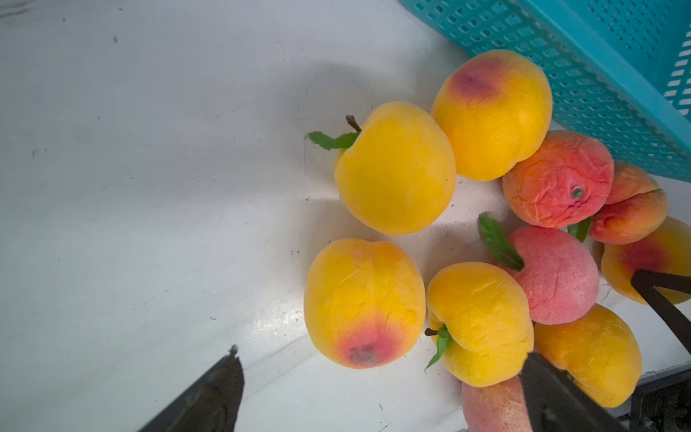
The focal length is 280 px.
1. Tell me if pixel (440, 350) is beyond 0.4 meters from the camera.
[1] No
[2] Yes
[1] No
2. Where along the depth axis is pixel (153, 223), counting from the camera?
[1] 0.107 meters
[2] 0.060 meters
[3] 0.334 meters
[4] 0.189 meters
[4] 0.189 meters
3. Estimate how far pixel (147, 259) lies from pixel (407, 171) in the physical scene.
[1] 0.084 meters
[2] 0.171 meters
[2] 0.171 meters
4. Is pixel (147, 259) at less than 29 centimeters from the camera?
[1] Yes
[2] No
[1] Yes
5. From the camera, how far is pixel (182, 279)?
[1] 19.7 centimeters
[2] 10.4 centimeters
[1] 19.7 centimeters
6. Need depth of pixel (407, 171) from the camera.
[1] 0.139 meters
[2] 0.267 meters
[1] 0.139 meters
